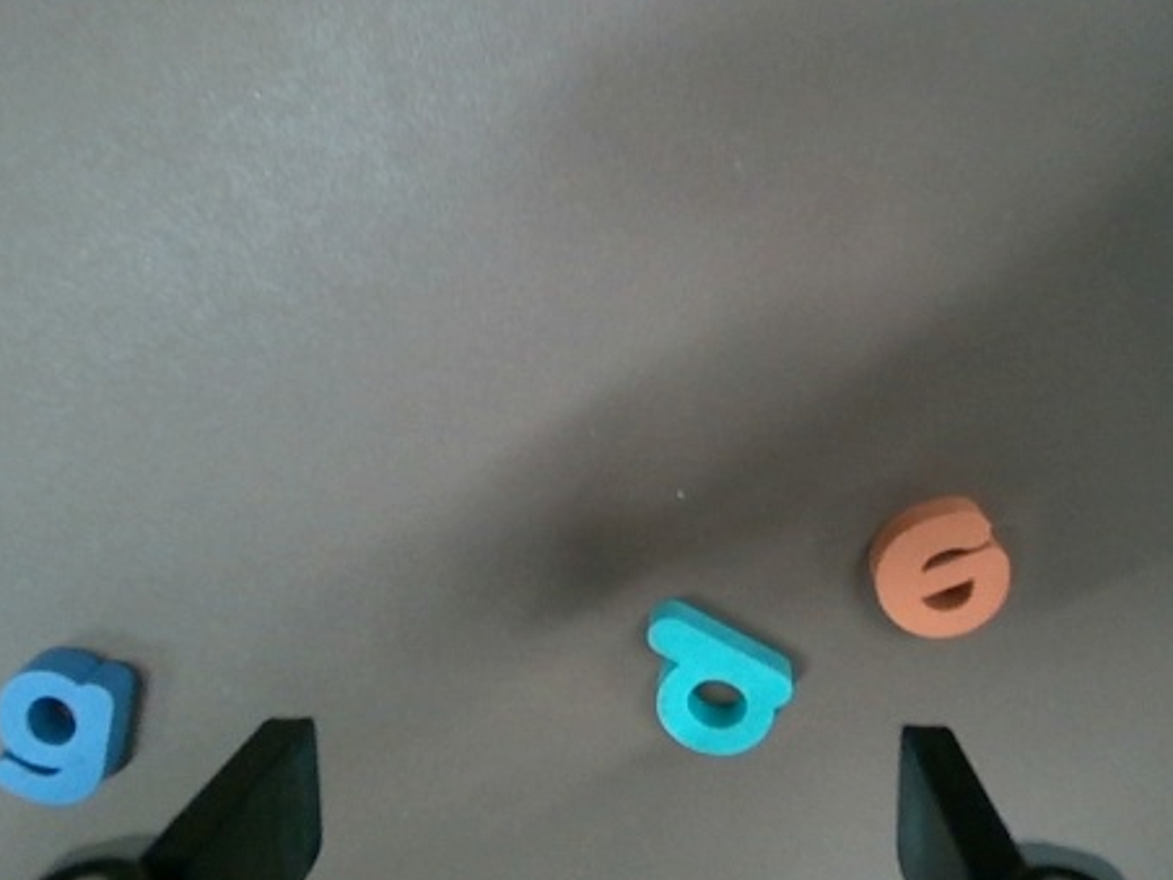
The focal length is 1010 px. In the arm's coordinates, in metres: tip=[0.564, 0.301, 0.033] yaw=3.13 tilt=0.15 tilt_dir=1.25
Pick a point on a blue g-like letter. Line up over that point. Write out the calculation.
Blue g-like letter: at (68, 704)
Spot straight below the gripper: (636, 627)
Offset right in the image ≈ -0.117 m
Offset up in the image ≈ -0.013 m
Image right, in the arm's axes = (cos(yaw), sin(yaw)) = (cos(3.13), sin(3.13)) = (-1.000, 0.012)
Image up, in the arm's axes = (-sin(yaw), cos(yaw)) = (-0.012, -1.000)
Move = offset right · image right + offset up · image up = -0.117 · (-1.000, 0.012) + (-0.013) · (-0.012, -1.000) = (0.117, 0.012) m
New position = tip + move = (0.564, 0.301) + (0.117, 0.012) = (0.681, 0.313) m
Distance to move = √(0.117² + 0.012²) = 0.118 m
Lined up before moving (within 0.02 m)? 0.118 ≥ 0.02, so no
